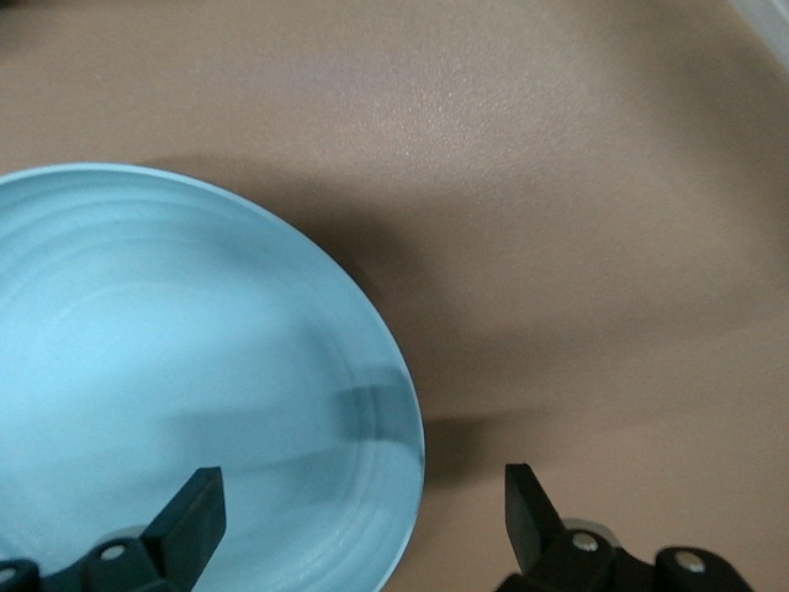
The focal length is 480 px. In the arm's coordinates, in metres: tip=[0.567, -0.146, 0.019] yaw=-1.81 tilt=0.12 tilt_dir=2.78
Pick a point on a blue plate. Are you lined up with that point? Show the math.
Blue plate: pixel (181, 336)
Spot straight below the gripper: (368, 448)
Offset right in the picture ≈ -0.067 m
Offset up in the picture ≈ 0.042 m
Picture right, in the arm's axes = (cos(yaw), sin(yaw)) = (cos(-1.81), sin(-1.81)) = (-0.237, -0.972)
Picture up, in the arm's axes = (-sin(yaw), cos(yaw)) = (0.972, -0.237)
Move = offset right × picture right + offset up × picture up = -0.067 × (-0.237, -0.972) + 0.042 × (0.972, -0.237) = (0.057, 0.055) m
New position = tip + move = (0.567, -0.146) + (0.057, 0.055) = (0.624, -0.091) m
Distance to move = √(0.057² + 0.055²) = 0.079 m
Lined up (within 0.02 m)? 0.079 ≥ 0.02, so no
